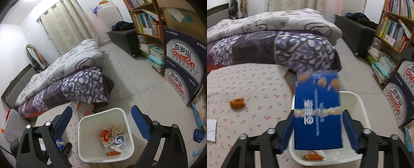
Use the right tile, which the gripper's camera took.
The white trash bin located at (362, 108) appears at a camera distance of 29 cm.
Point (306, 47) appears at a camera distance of 41 cm.
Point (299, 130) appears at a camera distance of 10 cm.
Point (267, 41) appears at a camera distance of 40 cm.
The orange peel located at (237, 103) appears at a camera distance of 24 cm.
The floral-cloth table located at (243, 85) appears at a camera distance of 31 cm.
